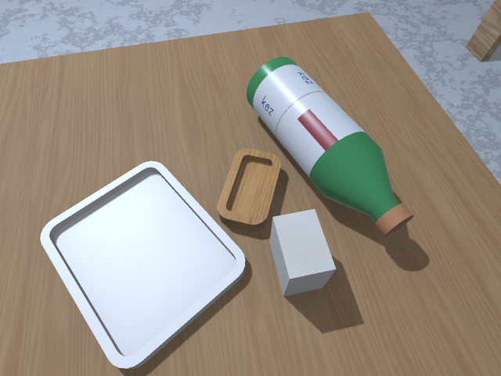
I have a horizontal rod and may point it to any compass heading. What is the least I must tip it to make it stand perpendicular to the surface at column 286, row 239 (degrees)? around 90 deg
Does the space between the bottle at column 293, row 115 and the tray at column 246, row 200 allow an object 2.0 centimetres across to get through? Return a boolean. false
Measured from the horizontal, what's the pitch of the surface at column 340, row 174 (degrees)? around 53 deg
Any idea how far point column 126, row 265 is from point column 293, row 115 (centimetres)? around 21.0 centimetres
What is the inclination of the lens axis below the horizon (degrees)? around 58 deg
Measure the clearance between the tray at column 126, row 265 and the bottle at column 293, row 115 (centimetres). around 9.3 centimetres
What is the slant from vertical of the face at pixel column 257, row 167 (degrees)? around 90 deg
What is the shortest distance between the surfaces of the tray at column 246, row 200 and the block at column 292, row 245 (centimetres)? around 1.5 centimetres
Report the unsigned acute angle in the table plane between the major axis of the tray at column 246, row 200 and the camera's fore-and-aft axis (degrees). around 15 deg
